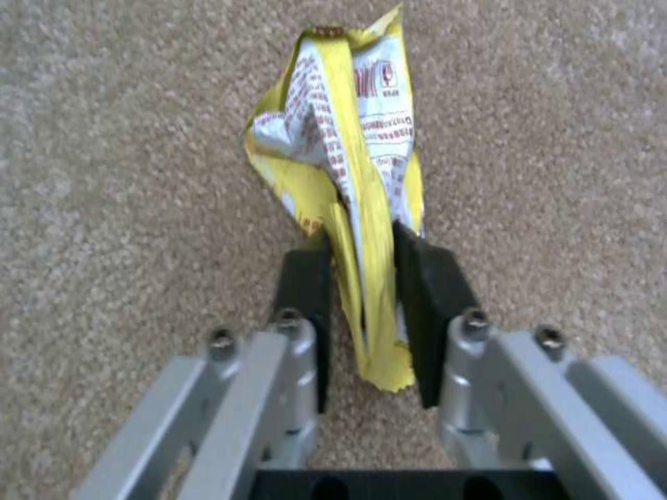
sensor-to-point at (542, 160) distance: 0.17 m.
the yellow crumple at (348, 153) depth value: 0.11 m.
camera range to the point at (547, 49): 0.17 m.
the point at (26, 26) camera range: 0.15 m.
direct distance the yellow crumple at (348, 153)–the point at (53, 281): 0.14 m.
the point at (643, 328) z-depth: 0.16 m.
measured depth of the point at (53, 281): 0.15 m.
